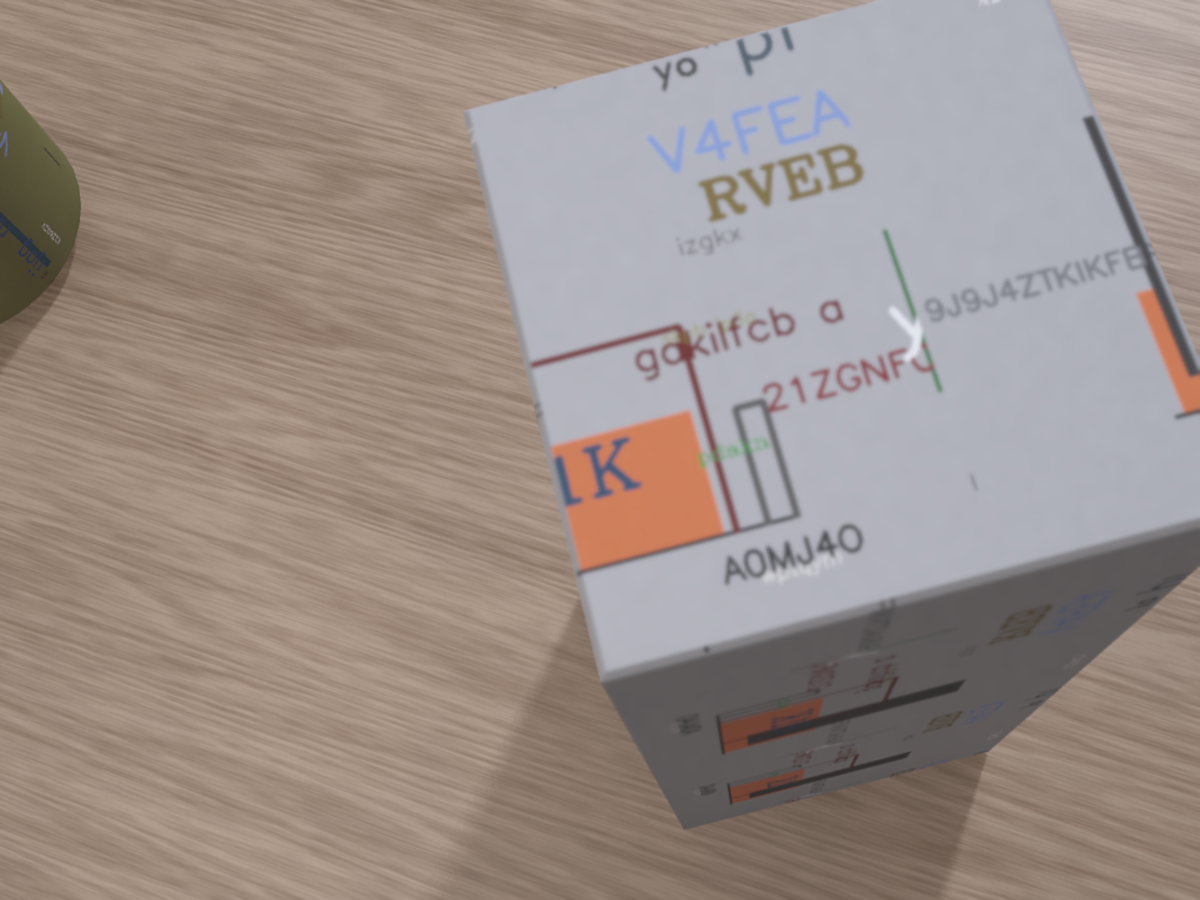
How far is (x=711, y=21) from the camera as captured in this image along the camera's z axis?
391mm

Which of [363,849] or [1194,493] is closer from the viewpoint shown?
[1194,493]

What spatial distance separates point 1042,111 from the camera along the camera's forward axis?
0.17 m

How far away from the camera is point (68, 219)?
0.38 metres

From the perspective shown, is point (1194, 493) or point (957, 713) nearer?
point (1194, 493)

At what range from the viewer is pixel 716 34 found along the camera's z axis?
1.279 ft

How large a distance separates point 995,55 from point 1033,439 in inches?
1.82

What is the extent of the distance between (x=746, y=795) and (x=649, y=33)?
0.21 m

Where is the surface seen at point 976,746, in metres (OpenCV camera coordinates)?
(0.078, 0.061, 0.305)

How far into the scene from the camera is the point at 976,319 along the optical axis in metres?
0.16

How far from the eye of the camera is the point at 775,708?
0.633 feet

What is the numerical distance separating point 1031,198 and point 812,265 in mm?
25

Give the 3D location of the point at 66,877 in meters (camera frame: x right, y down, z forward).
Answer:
(-0.121, 0.097, 0.335)

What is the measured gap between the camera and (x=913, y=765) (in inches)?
12.25

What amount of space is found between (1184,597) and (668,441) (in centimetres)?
21.6

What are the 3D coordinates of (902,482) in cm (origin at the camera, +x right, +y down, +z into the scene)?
(3.1, 0.3, 15.2)

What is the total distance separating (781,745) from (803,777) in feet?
0.18

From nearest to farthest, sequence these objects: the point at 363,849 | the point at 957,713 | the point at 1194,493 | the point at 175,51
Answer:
the point at 1194,493
the point at 957,713
the point at 363,849
the point at 175,51

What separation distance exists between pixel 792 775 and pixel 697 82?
5.81 inches

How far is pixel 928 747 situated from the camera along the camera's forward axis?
0.933 feet

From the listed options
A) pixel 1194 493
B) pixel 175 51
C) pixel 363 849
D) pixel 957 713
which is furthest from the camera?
pixel 175 51

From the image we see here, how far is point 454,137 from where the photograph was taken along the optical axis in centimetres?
38.8
